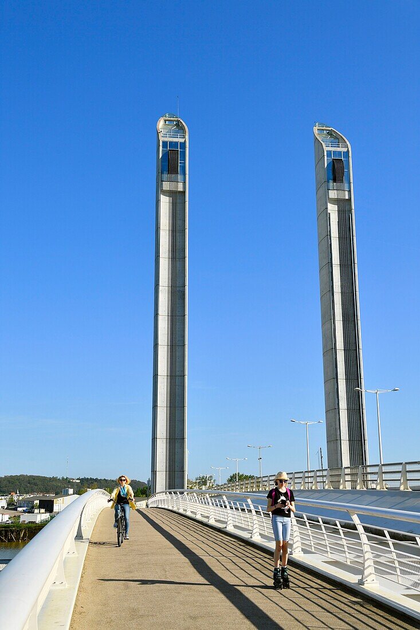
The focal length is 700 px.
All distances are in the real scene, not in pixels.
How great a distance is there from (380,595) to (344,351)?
5450 centimetres

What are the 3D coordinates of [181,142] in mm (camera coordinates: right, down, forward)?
(-2947, -18074, 73812)

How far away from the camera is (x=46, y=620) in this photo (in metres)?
6.41

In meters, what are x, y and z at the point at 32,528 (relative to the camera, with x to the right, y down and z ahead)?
(-8.78, 10.55, 34.75)

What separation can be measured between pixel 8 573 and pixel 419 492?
22.3 meters

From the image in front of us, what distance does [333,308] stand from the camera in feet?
206

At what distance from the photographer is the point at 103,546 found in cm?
1555

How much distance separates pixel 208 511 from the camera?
25.0m

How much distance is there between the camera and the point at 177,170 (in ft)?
239

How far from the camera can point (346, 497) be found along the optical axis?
95.1 ft

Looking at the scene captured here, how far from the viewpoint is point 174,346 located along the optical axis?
6875 cm

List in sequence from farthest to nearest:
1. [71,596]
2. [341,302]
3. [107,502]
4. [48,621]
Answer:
[341,302] → [107,502] → [71,596] → [48,621]

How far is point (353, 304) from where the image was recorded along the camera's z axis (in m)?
63.2

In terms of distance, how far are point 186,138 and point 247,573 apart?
6745 centimetres

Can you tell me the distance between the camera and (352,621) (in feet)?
23.3

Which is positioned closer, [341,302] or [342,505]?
[342,505]

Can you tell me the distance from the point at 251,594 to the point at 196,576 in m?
1.69

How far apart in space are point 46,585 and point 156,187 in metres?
70.8

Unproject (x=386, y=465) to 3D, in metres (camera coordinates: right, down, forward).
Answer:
(7.47, 6.37, 29.78)

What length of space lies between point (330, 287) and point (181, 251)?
52.9 ft

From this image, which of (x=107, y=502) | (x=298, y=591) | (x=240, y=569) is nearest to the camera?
(x=298, y=591)

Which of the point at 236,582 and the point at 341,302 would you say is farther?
the point at 341,302

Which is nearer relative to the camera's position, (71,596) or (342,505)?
(71,596)
